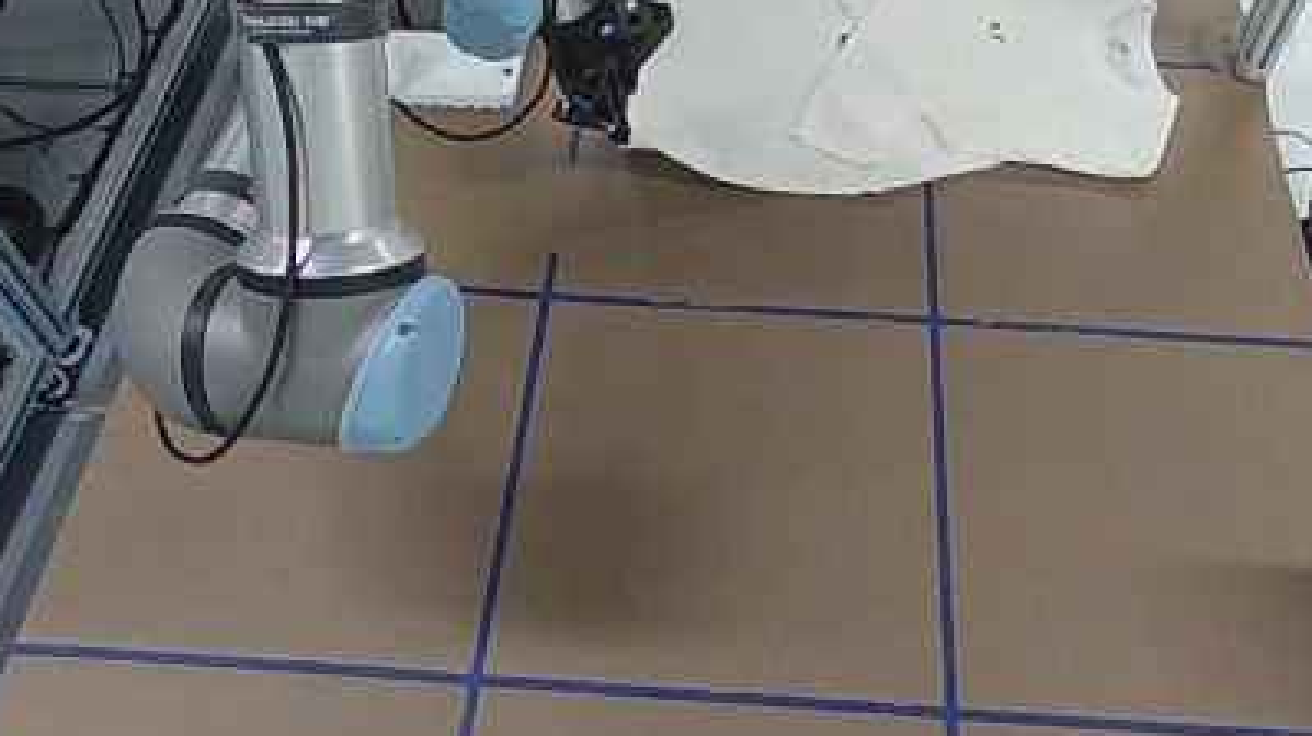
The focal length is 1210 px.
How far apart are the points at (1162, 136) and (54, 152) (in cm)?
203.0
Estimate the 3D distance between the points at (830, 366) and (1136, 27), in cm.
64.4
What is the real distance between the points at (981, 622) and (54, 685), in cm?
78.7
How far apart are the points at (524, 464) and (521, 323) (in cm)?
16.4
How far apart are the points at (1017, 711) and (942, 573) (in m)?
0.133
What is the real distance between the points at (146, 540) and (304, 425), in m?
0.436
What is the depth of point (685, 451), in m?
1.149
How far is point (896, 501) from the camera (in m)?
1.121
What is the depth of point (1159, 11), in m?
1.511
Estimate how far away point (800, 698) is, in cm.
101.3
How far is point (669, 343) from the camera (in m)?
1.221
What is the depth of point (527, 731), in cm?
99.9
